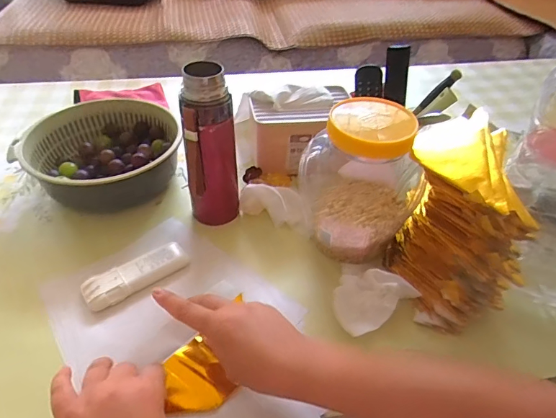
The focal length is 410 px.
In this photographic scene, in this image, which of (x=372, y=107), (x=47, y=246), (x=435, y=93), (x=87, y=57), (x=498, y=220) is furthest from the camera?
(x=87, y=57)

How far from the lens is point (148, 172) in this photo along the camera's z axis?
60.5 cm

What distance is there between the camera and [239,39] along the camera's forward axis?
4.310 feet

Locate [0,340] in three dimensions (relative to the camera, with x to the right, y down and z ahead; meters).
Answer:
(-0.301, 0.143, 0.443)

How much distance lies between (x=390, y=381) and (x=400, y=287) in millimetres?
149

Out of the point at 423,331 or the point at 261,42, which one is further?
the point at 261,42

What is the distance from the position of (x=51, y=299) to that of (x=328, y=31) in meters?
1.221

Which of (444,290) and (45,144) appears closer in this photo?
(444,290)

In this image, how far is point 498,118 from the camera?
87.9cm

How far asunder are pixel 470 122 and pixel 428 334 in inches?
10.21

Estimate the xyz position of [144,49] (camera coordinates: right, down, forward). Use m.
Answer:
(-0.420, -0.501, 1.284)

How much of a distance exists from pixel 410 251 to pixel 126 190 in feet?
1.339

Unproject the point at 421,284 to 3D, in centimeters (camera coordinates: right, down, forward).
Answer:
(17.7, 9.3, 50.4)

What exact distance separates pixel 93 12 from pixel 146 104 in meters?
0.963

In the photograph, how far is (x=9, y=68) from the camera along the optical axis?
1248mm

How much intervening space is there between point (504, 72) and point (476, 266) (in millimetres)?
826

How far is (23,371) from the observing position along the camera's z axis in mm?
424

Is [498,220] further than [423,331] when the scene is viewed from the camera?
No

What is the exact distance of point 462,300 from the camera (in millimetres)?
456

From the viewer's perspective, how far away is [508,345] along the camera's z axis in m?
0.464

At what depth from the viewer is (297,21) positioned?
143.8cm

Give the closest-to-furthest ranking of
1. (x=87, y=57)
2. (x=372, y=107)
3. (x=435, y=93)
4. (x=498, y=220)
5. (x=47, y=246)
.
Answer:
(x=498, y=220) < (x=372, y=107) < (x=47, y=246) < (x=435, y=93) < (x=87, y=57)

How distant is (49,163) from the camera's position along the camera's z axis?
0.643 metres
